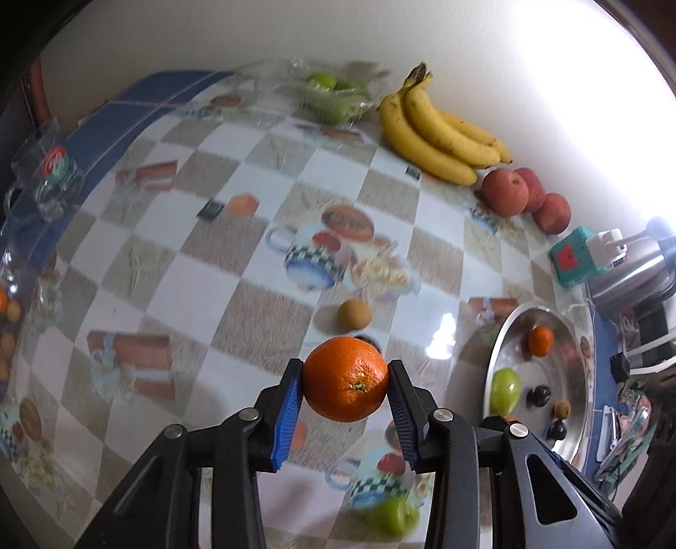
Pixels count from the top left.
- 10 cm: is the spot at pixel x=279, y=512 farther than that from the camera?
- Yes.
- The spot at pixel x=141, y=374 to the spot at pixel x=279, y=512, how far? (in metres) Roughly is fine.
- 0.15 m.
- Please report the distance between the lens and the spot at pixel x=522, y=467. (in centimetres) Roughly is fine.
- 5 cm.
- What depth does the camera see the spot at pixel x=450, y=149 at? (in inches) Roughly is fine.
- 11 in.
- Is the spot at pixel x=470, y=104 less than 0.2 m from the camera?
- No.
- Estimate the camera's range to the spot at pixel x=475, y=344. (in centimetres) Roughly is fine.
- 23 cm.
